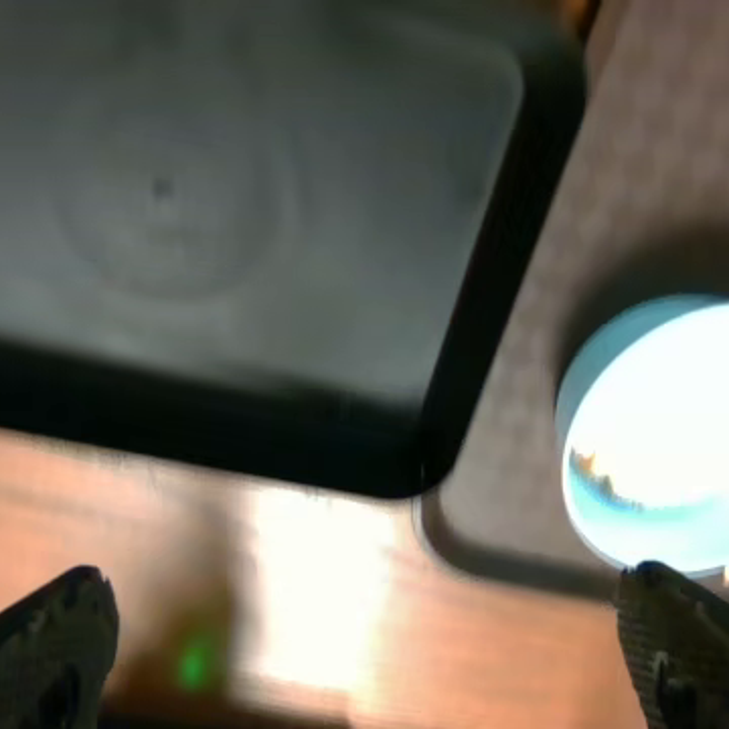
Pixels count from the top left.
hand lined up w/ the black tray at (322, 140) to within 2 centimeters? Yes or no?
no
Report the distance the black tray at (322, 140) lies ahead of the fingertips along the gripper's heading. In centimeters, please.
~19.1 centimeters
